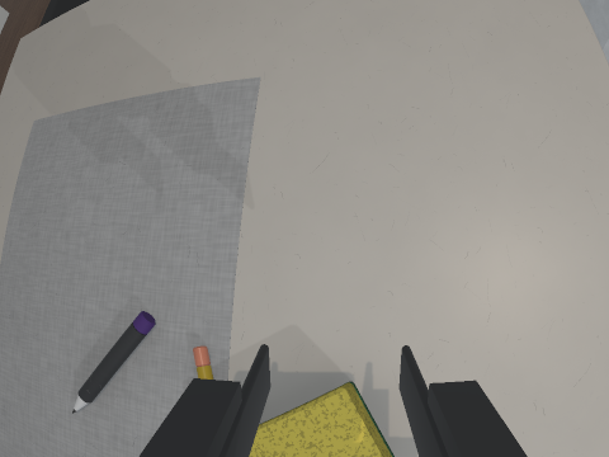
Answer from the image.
Along the camera's viewing axis, point <529, 222> is 8.7in out.
Compared with the marker at <114, 359>, point <70, 199> is farther from the lens by 2.5in.
Weighing point <341, 286> against point <392, 0> for camera distance, the nearer is point <341, 286>.
The distance from point <392, 0> to the marker at <114, 359> is 13.4in.
The z-distance from the camera to point <184, 251> is 11.0in.
In the real scene, point <341, 286> and point <184, 251> are separated by 4.4in, point to point.
